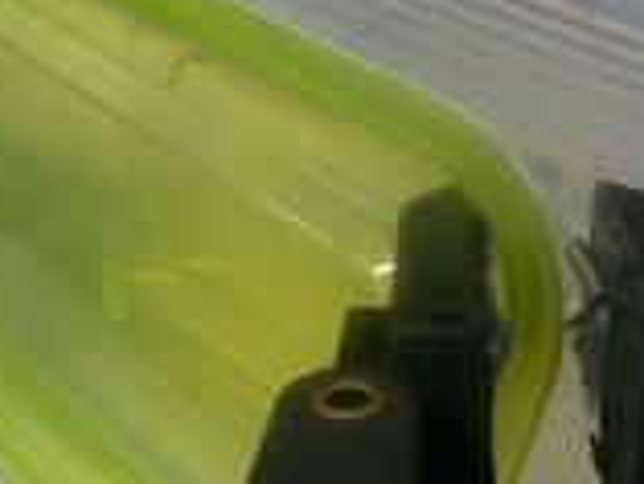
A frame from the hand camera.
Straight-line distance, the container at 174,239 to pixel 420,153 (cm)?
7.4
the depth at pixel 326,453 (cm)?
6.8
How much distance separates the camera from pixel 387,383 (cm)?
7.6
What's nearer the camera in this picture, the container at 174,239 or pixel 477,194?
pixel 477,194
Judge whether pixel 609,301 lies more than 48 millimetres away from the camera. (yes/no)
Yes.
